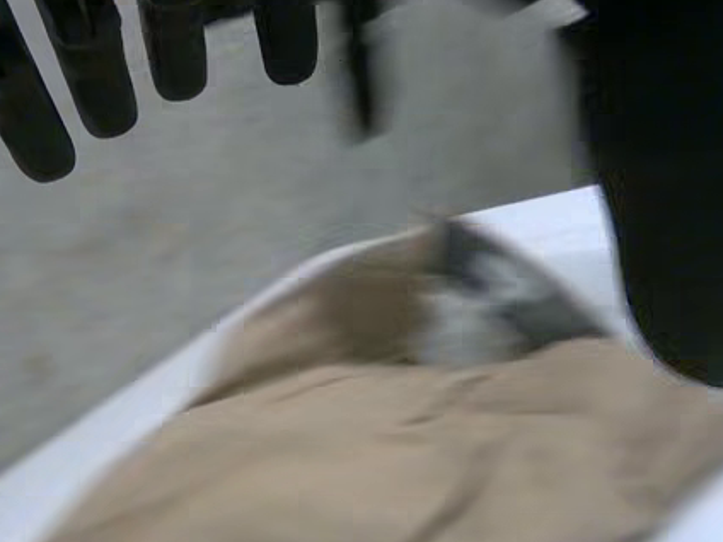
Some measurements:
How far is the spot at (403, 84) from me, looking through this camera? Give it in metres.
1.194 metres
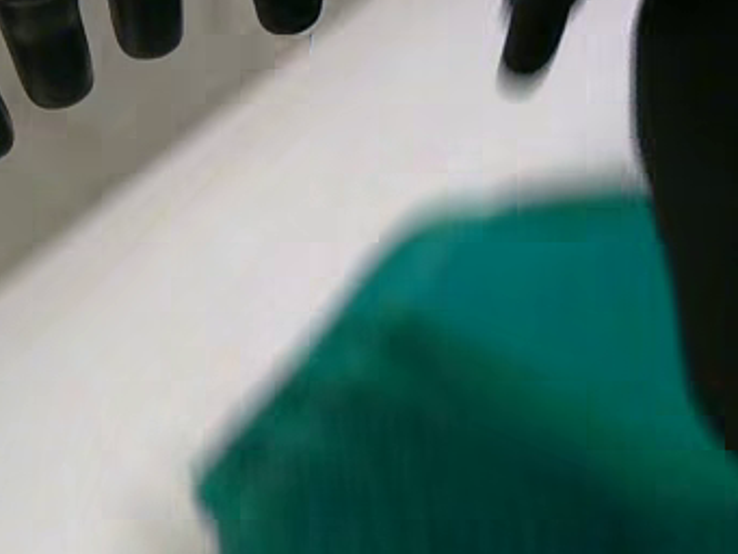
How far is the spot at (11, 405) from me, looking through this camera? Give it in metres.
0.446 metres
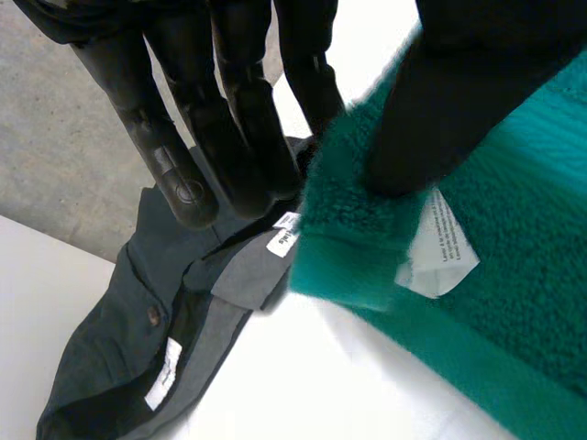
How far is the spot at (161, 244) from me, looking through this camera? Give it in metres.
0.320 metres
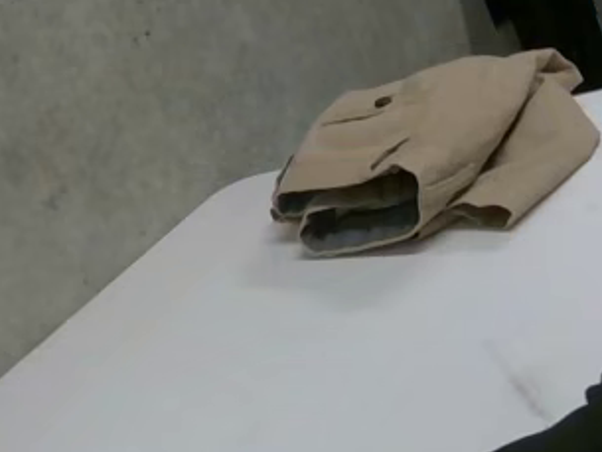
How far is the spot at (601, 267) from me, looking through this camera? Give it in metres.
0.449 metres
